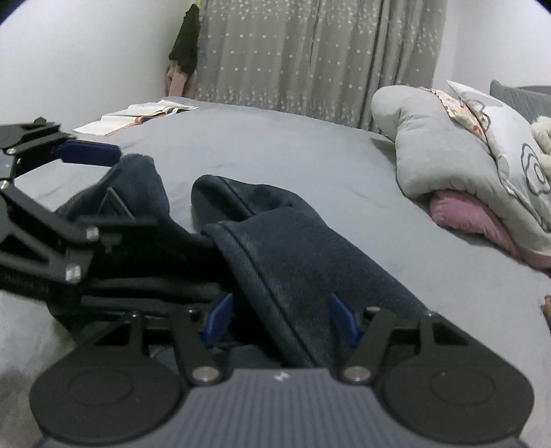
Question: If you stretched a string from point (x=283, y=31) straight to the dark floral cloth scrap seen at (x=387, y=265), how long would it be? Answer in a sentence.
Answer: This image doesn't seem to have a dark floral cloth scrap in it.

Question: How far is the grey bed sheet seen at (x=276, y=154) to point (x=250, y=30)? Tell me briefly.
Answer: Just about 2.19 m.

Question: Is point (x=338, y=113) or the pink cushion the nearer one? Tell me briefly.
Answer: the pink cushion

